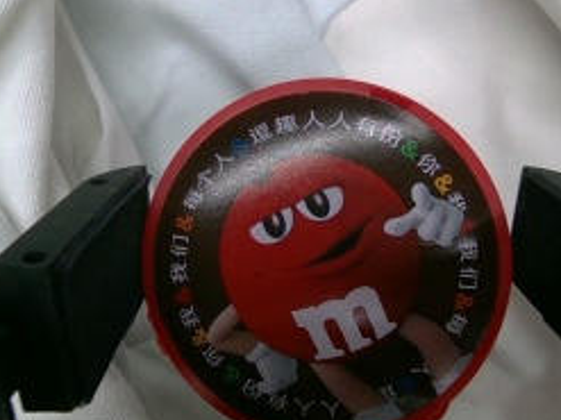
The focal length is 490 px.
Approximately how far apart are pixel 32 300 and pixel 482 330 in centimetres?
6.7

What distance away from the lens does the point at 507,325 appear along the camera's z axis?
0.485 feet

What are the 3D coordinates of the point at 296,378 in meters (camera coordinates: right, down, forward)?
(0.003, 0.027, 0.081)

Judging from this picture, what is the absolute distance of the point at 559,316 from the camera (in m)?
0.085

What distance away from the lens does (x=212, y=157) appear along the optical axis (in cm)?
8.1

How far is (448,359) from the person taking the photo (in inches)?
3.13

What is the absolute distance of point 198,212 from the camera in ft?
0.267

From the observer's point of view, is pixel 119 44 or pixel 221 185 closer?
pixel 221 185

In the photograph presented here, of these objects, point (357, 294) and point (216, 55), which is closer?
point (357, 294)

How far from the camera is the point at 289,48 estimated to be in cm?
15.6

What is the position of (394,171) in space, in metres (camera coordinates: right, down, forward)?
(0.018, -0.006, 0.079)

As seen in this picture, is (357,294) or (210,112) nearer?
(357,294)

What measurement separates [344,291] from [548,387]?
0.318 feet

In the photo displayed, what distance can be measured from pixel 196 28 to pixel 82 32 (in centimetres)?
3.7

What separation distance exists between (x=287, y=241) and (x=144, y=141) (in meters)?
0.099

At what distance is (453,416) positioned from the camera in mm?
140

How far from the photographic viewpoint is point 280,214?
0.080 metres

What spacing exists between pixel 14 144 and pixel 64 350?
0.075m

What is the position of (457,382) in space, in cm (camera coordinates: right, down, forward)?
(2.9, 2.8, 8.0)

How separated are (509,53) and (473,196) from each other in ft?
0.310

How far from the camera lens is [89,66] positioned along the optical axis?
0.156 metres
